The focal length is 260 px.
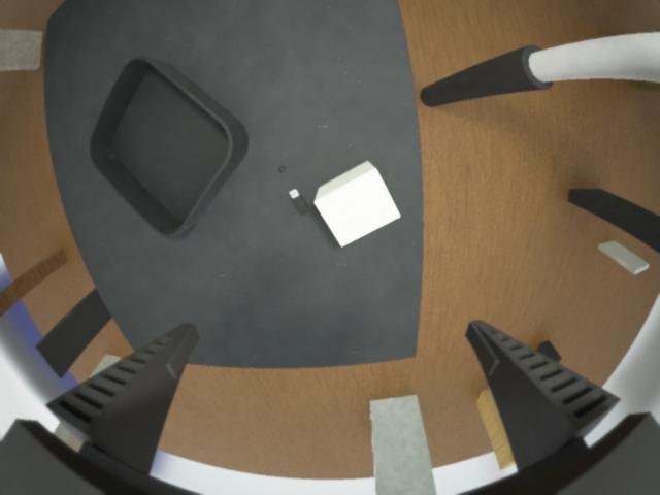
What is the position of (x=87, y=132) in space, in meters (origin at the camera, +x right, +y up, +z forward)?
(-0.554, 0.262, 0.353)

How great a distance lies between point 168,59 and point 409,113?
440 millimetres

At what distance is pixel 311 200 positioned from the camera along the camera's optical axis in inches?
16.68

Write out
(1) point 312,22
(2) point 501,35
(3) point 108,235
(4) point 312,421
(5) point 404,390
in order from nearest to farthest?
(1) point 312,22
(3) point 108,235
(2) point 501,35
(5) point 404,390
(4) point 312,421

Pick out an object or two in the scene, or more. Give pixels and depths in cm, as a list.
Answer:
- box [356, 203]: 32.9 cm
- plug [299, 202]: 41.7 cm
- bin [165, 144]: 37.7 cm

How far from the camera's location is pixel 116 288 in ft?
1.74

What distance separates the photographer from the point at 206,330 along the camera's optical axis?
1.862ft

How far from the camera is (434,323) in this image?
133.5 cm

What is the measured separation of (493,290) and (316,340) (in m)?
1.17

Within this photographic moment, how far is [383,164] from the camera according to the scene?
1.292 ft

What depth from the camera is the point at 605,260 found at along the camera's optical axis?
113.1cm

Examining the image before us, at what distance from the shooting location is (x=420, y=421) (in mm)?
1437

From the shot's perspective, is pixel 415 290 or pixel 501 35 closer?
pixel 415 290

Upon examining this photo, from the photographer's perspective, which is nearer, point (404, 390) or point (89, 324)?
point (89, 324)

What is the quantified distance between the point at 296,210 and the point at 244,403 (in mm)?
2035

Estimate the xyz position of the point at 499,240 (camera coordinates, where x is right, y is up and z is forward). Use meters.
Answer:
(0.862, 0.034, 1.107)

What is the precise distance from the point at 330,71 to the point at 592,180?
167.5 centimetres

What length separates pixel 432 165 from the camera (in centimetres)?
97.5
